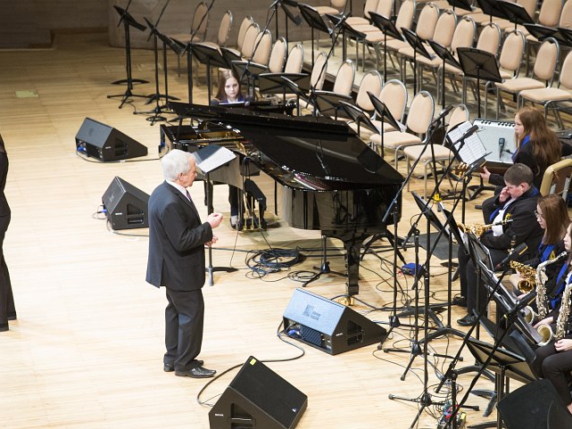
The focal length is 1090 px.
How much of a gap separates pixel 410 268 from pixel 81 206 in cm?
331

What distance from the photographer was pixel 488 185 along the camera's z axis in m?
9.99

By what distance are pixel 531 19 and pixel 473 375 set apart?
5.09 metres

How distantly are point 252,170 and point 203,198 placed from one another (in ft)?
6.98

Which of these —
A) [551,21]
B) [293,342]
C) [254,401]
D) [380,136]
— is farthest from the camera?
[551,21]

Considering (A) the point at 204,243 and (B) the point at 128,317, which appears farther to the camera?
(B) the point at 128,317

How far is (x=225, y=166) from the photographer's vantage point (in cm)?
831

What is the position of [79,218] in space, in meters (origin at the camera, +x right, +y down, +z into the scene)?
(-1.76, 0.04, 9.44)

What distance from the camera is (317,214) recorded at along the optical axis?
7242 mm

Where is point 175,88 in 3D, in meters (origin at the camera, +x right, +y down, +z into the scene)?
(-1.42, -1.62, 14.11)

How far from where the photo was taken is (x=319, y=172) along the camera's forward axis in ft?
24.2

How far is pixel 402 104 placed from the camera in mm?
10056

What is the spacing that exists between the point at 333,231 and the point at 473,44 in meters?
4.91

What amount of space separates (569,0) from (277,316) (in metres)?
5.87

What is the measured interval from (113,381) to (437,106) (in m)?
5.93

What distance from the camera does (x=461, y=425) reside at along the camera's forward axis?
5752 mm

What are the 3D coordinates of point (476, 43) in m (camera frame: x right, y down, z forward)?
(2.13, -1.92, 12.14)

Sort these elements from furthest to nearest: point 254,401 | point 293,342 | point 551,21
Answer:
point 551,21 → point 293,342 → point 254,401

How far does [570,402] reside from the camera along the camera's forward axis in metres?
5.59

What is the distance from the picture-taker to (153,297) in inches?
305

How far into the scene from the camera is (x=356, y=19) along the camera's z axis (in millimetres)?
13854

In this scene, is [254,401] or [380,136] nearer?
[254,401]

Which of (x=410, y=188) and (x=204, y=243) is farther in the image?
(x=410, y=188)
